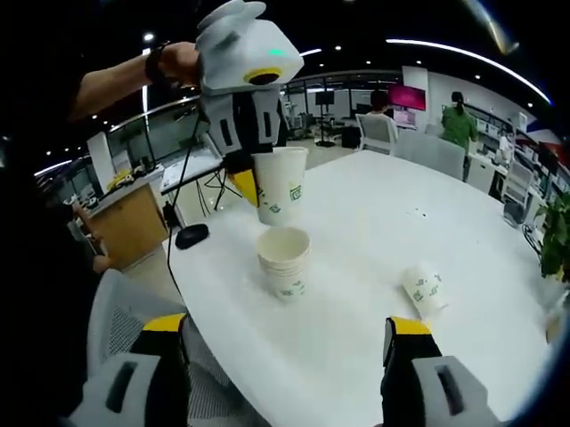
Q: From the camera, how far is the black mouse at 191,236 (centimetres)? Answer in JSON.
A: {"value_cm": 44}
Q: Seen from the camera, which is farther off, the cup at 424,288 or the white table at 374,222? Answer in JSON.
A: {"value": "white table"}
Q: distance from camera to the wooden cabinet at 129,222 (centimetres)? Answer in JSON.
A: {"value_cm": 131}
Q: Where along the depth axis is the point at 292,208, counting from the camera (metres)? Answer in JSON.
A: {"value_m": 0.21}
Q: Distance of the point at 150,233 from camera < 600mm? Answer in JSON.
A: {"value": false}
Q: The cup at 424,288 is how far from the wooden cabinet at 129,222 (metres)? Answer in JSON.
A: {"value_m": 1.99}
